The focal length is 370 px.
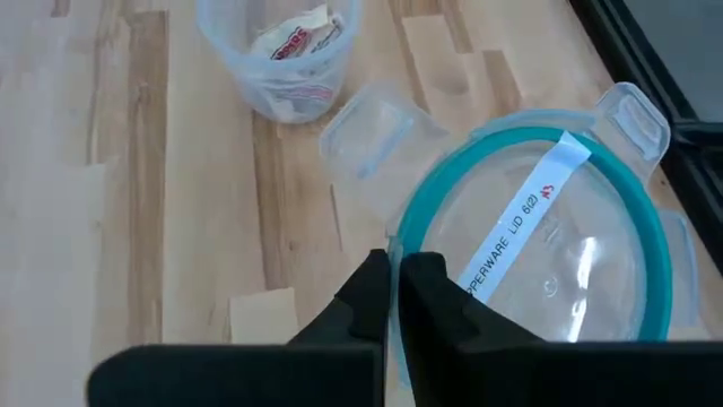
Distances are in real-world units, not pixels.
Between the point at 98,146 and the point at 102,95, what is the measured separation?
0.050m

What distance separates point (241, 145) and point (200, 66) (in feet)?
0.296

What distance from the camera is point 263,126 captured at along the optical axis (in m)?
0.296

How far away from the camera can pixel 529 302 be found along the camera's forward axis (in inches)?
4.49

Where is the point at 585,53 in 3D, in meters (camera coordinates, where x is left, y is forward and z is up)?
(-0.213, 0.343, 0.142)

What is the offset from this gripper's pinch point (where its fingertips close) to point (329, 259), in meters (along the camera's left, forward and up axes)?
(0.032, 0.148, -0.020)

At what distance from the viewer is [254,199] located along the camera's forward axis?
0.271 m

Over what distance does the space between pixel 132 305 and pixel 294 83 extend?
18.1 centimetres

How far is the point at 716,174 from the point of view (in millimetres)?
284

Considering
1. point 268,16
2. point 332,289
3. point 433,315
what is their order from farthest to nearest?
1. point 268,16
2. point 332,289
3. point 433,315

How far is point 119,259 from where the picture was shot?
249mm

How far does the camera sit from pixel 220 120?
11.62 inches

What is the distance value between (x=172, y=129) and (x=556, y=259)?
284mm

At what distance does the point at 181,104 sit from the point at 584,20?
384 mm

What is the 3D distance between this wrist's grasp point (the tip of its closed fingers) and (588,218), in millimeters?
66

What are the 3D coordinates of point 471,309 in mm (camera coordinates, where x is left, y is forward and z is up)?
(-21, 69, -20)

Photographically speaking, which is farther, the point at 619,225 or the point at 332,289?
the point at 332,289

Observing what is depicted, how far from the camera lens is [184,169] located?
27.7 centimetres

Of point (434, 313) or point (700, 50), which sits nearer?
point (434, 313)

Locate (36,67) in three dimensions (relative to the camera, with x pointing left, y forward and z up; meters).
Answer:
(0.272, 0.307, 0.116)

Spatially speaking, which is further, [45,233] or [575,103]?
[575,103]

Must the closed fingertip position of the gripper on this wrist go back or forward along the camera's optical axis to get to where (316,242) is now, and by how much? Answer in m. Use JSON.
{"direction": "forward", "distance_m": 0.152}

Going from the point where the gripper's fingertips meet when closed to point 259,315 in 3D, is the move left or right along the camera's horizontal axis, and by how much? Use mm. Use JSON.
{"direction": "left", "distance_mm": 76}

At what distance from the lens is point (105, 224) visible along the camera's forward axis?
0.258 metres

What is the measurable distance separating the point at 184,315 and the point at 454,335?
224 millimetres

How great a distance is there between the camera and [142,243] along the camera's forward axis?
9.99 inches

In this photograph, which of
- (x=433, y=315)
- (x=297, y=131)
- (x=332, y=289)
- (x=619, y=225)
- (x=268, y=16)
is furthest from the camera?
(x=268, y=16)
